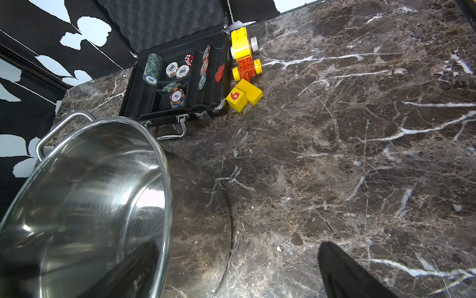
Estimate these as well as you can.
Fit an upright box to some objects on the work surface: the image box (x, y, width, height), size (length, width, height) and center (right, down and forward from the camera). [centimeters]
- yellow toy block: [226, 87, 22, 25]; [3.5, 3.0, 3.0]; [0.0, -8.9, 34.4] cm
- yellow toy block: [236, 79, 27, 26]; [5.8, 3.0, 1.7]; [2.5, -10.8, 35.0] cm

